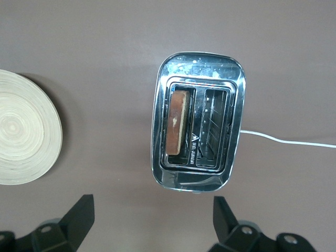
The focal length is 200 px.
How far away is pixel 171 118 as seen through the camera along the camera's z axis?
310 millimetres

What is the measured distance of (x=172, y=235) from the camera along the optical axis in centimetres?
60.8

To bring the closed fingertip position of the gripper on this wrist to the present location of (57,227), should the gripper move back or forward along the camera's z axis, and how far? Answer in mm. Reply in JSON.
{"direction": "back", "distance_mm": 51}

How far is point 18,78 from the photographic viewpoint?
48.7 cm

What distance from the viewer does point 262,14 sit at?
0.483 metres

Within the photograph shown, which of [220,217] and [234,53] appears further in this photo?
[234,53]

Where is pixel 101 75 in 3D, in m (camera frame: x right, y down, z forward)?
(-0.175, -0.132, 0.520)

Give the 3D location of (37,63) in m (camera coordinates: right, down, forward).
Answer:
(-0.338, -0.164, 0.518)

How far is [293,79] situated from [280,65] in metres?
0.051

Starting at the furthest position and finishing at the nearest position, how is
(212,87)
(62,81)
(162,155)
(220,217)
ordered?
1. (62,81)
2. (162,155)
3. (212,87)
4. (220,217)

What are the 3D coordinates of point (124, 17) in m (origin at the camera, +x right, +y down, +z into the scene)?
(-0.108, -0.268, 0.491)

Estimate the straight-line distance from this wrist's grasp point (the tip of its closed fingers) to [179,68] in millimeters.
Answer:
233

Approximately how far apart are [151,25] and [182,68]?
0.230 meters

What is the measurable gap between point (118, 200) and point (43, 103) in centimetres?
33.2

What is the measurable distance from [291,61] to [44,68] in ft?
2.059

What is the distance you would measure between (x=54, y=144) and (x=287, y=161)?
0.627 metres

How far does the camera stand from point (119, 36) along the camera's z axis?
1.642ft

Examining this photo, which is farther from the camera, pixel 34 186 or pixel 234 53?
pixel 34 186

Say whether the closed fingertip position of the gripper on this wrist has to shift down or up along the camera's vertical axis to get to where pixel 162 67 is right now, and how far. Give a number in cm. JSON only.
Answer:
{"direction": "up", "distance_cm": 15.9}

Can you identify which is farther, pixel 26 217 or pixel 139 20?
pixel 26 217

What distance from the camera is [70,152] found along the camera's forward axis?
563mm

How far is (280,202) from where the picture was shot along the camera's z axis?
57.8 centimetres

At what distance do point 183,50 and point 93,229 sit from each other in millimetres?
576

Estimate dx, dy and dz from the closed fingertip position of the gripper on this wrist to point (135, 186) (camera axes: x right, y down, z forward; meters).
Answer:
(-0.085, 0.112, 0.415)

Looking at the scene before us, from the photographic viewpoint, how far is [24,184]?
0.586 metres

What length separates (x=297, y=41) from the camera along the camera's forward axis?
0.493 meters

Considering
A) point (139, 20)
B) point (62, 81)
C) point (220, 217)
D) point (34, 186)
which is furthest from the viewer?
point (34, 186)
